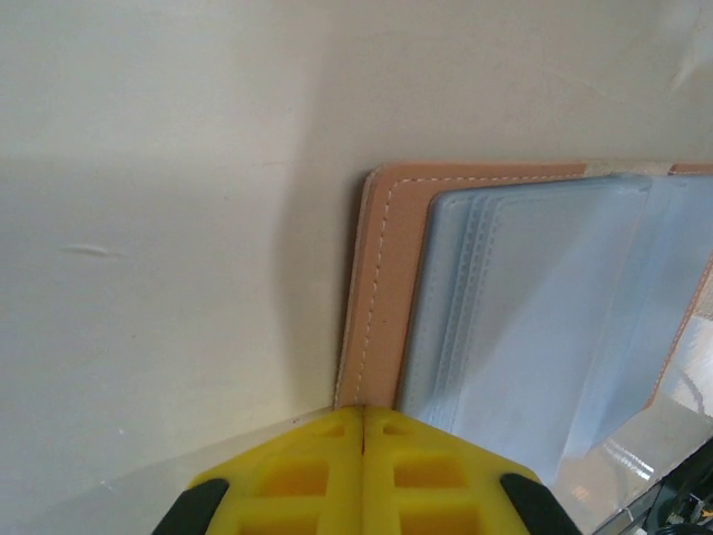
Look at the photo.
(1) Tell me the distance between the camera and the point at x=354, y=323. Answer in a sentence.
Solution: The camera is separated from the point at x=354, y=323 by 0.080 m.
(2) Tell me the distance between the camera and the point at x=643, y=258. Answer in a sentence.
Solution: The camera is separated from the point at x=643, y=258 by 0.131 m.
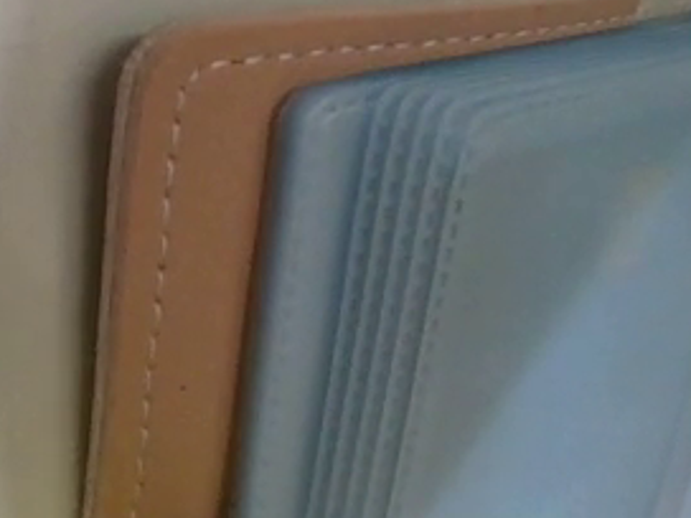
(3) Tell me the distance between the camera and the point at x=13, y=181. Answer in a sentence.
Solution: The camera is separated from the point at x=13, y=181 by 0.065 m.
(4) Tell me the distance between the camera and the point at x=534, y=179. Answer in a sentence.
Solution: The camera is separated from the point at x=534, y=179 by 0.086 m.
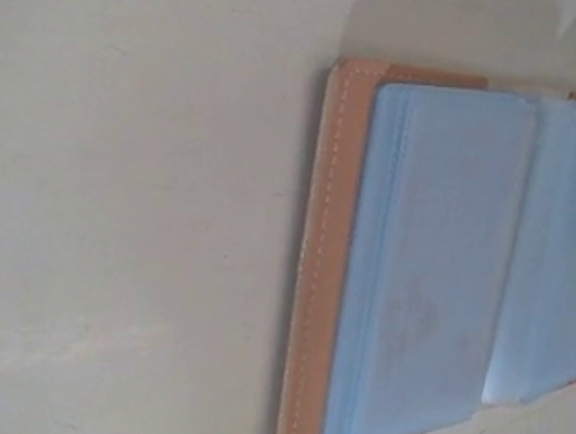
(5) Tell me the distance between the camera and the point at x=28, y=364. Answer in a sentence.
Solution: The camera is separated from the point at x=28, y=364 by 0.131 m.
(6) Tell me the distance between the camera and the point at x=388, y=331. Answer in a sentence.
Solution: The camera is separated from the point at x=388, y=331 by 0.181 m.
